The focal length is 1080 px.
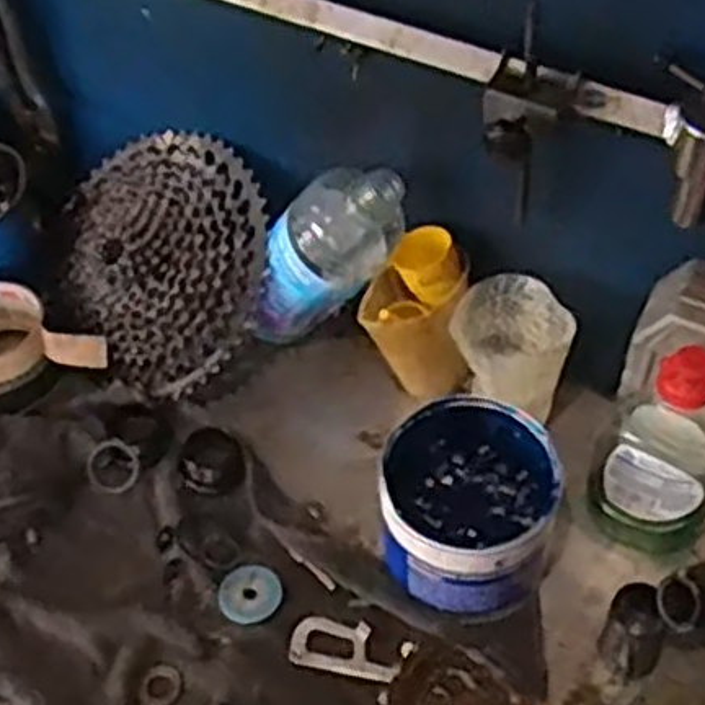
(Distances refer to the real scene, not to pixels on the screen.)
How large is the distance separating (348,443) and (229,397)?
0.098 meters

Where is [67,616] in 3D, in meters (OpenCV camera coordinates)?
(-0.170, 0.157, 0.654)

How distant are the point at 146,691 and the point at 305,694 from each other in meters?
0.090

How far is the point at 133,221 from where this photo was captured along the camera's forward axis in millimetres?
757

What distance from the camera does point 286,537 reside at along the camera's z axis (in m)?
0.666

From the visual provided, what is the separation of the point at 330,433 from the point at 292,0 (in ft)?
0.954

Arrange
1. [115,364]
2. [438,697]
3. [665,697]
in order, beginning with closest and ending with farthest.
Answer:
[438,697] → [665,697] → [115,364]

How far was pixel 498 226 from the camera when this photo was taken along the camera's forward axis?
0.697 metres

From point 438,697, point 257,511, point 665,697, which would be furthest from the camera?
point 257,511

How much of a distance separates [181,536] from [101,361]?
153mm

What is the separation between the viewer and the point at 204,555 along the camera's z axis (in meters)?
0.671

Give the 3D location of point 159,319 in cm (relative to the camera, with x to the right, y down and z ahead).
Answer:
(-13.2, -2.3, 74.0)

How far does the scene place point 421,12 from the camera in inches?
23.87

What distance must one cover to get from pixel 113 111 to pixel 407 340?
28.1 centimetres

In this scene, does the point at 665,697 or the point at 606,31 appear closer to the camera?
the point at 606,31

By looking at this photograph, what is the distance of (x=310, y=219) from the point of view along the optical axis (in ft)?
2.274

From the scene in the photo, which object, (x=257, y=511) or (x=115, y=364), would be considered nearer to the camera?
(x=257, y=511)

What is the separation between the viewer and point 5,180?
79.6cm

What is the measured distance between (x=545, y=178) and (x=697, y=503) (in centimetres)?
20.7

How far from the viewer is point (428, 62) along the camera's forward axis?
1.958 feet

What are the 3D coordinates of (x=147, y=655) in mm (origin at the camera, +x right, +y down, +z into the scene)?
(-119, 175, 636)

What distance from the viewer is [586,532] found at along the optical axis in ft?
2.245

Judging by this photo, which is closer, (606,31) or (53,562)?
(606,31)
